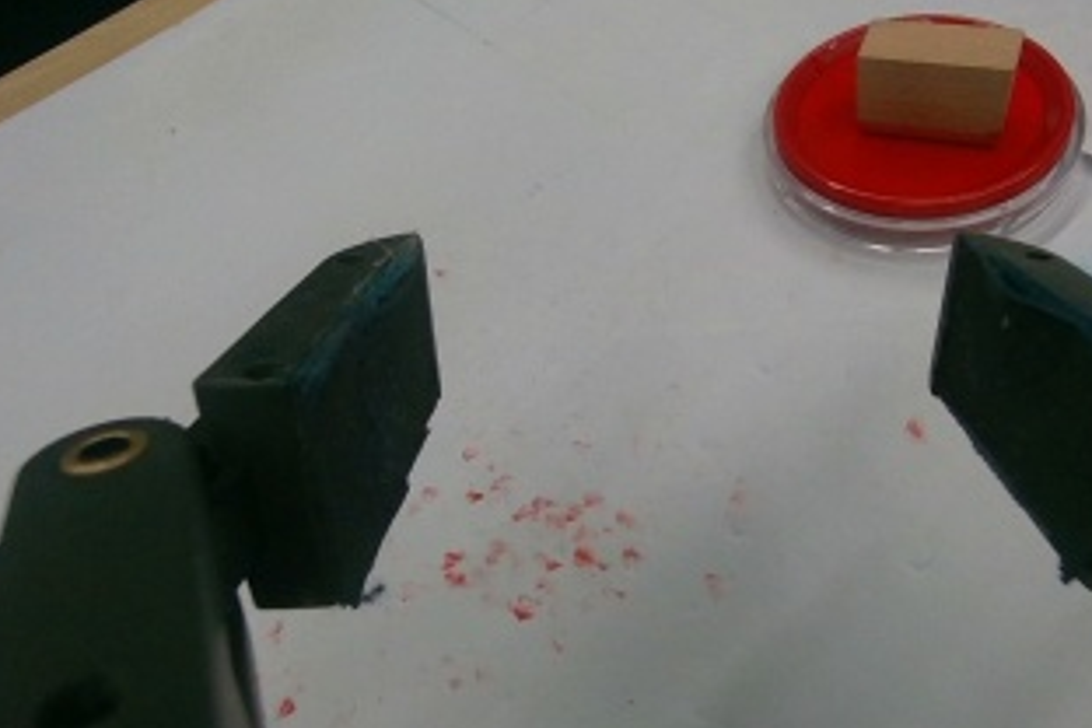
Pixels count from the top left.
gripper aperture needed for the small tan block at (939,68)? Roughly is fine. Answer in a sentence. In reality, the small tan block at (939,68) is 3 cm wide.
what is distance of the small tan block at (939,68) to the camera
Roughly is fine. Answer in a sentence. The small tan block at (939,68) lies at roughly 18 cm from the camera.
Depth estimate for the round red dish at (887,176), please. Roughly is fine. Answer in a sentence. The round red dish at (887,176) appears at a camera distance of 19 cm.
